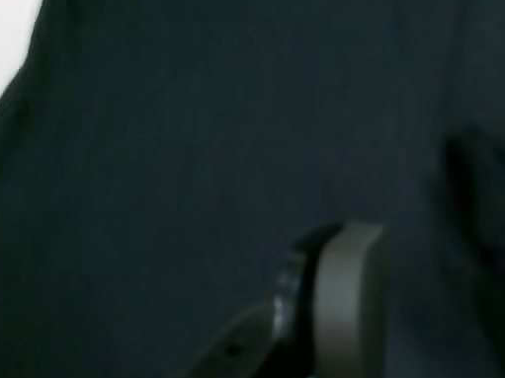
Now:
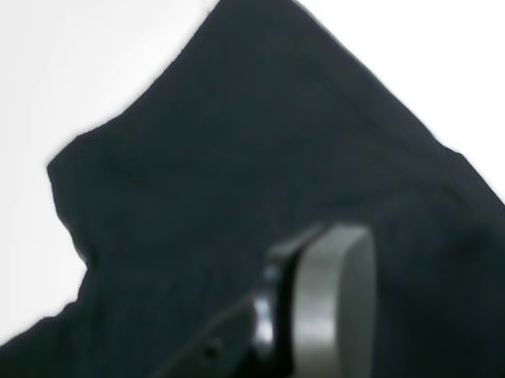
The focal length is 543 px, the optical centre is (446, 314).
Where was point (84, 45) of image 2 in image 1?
out of view
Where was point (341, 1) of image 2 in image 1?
out of view
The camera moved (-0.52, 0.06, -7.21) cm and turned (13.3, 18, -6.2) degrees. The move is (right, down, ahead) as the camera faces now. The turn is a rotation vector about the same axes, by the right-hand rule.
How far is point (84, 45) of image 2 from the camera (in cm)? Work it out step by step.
Same point in image 1: out of view, so can't triangulate
Depth ~ 32.1 cm
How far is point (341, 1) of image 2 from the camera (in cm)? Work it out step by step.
Same point in image 1: out of view, so can't triangulate
Depth ~ 27.6 cm
